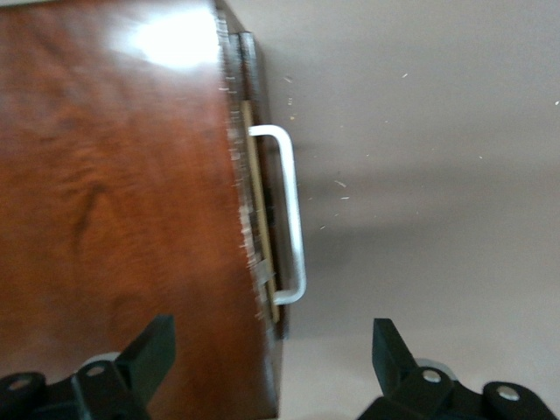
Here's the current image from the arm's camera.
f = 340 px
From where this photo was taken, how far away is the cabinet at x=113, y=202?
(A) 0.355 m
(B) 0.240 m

B

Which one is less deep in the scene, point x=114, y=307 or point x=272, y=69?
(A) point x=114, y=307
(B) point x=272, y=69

A

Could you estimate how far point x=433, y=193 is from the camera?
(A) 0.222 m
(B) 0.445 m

B

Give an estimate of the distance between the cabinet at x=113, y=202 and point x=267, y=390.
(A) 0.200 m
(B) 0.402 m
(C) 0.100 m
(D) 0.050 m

A

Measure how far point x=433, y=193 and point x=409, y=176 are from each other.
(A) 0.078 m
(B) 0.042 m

B

